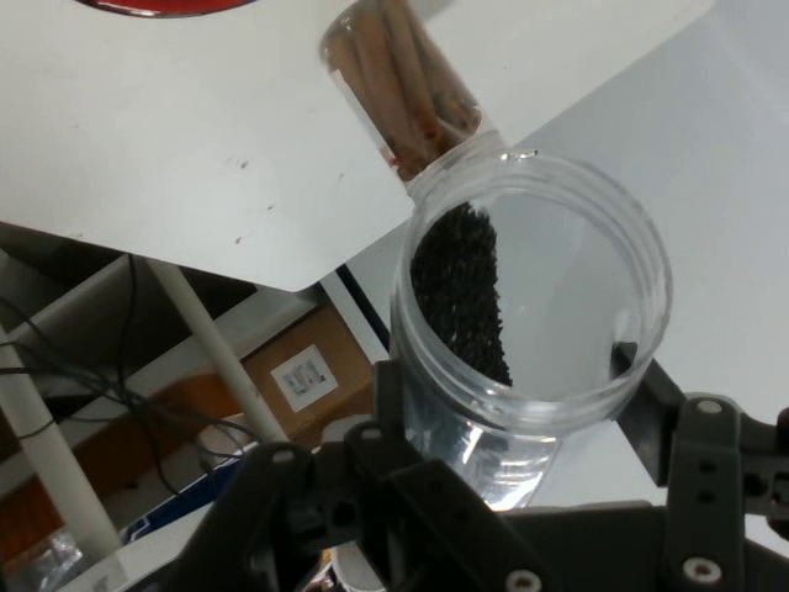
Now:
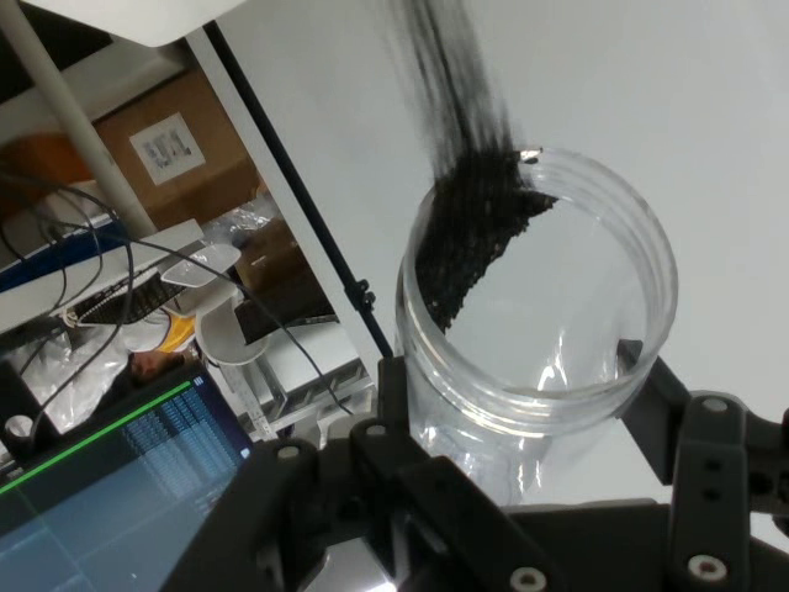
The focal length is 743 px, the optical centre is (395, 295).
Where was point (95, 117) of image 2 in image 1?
[243, 356]
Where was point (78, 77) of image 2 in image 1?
[227, 322]
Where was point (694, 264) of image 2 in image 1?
out of view
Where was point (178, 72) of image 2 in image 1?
[312, 308]
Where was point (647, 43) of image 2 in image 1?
[750, 234]
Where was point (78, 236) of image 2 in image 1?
[227, 466]
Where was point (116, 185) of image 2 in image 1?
[261, 415]
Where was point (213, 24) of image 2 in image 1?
[343, 266]
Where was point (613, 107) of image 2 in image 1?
[727, 296]
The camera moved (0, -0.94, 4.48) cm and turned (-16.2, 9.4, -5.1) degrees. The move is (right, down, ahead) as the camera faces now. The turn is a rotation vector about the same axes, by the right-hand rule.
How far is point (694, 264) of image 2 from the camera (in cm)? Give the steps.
Same point in image 1: out of view, so can't triangulate
Depth by eye ~ 108.9 cm
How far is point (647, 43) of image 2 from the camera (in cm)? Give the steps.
Same point in image 1: (750, 234)
Lens distortion: small
With the camera's turn undone = (750, 234) rotated by (16.2, -9.4, 5.1) degrees = (638, 50)
Shift in x = 638 - 647 = -9 px, too small to triangulate
Depth by eye ~ 102.4 cm
